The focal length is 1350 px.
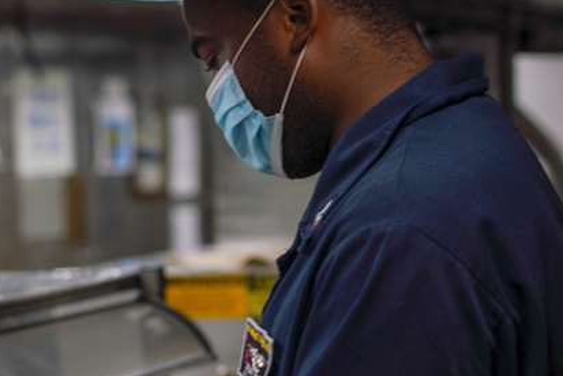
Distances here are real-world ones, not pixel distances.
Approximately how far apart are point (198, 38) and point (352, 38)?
20 cm

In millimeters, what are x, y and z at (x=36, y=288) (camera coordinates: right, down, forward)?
(-469, 192, 2580)

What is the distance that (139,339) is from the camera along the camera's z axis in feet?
8.67

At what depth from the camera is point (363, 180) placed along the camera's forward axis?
1.35 m

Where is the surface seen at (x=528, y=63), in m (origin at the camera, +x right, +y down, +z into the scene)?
(1.35, -0.68, 7.33)

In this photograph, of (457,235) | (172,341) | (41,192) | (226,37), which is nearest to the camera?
(457,235)

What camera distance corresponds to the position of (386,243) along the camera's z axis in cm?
126

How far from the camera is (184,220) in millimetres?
7245

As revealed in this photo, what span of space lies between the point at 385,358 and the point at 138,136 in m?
5.88

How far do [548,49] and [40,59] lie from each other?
93.8 inches

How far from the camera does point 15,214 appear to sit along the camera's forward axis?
6.19m

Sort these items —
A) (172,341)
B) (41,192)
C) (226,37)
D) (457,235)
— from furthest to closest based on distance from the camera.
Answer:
(41,192) → (172,341) → (226,37) → (457,235)

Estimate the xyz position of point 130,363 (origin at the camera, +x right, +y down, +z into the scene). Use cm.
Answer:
(-29, 33, 256)

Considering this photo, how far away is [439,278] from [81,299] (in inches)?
58.8

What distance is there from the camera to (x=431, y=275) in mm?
1250

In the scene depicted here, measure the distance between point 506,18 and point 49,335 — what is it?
1891 millimetres

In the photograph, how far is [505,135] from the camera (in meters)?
1.42

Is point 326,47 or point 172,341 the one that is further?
point 172,341

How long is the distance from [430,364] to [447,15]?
2.35 metres

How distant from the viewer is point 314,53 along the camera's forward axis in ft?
4.78

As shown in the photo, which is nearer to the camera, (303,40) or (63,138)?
(303,40)

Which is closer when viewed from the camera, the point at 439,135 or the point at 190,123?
the point at 439,135

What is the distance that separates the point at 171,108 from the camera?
7233 mm
